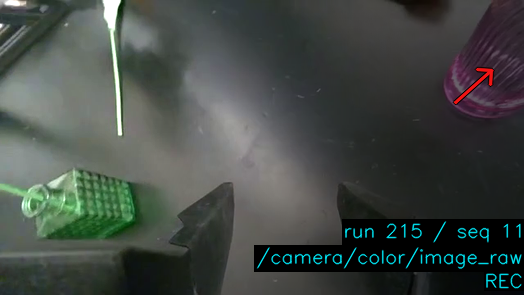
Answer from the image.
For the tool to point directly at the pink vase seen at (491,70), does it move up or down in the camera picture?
up
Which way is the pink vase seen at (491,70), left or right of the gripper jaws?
right
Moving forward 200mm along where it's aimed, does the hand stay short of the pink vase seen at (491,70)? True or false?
false
